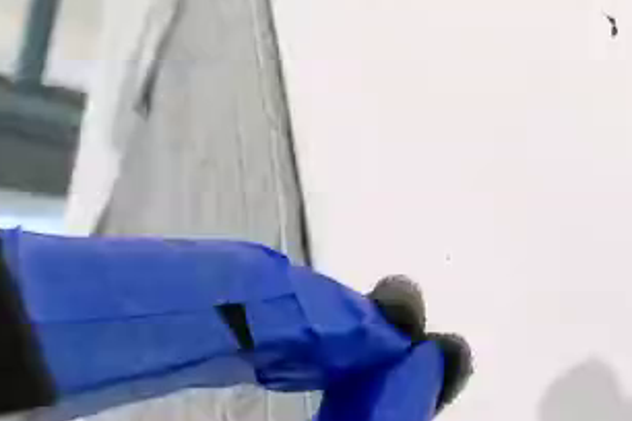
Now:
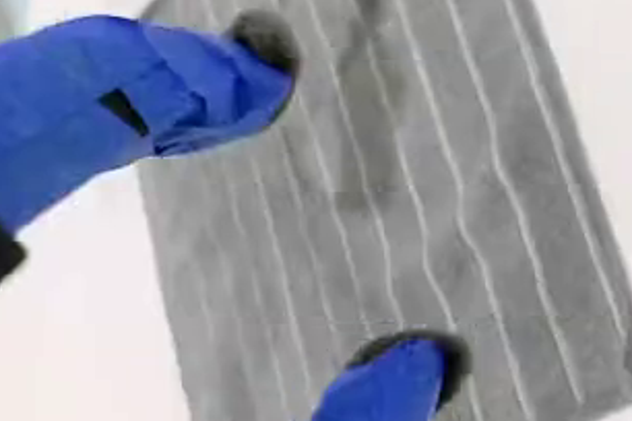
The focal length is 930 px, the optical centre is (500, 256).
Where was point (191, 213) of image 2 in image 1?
out of view
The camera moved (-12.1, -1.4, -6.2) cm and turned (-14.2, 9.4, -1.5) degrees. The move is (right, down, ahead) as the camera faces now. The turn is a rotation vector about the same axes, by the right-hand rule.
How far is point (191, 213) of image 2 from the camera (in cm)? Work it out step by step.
Same point in image 1: out of view, so can't triangulate
Estimated depth ≈ 52.2 cm
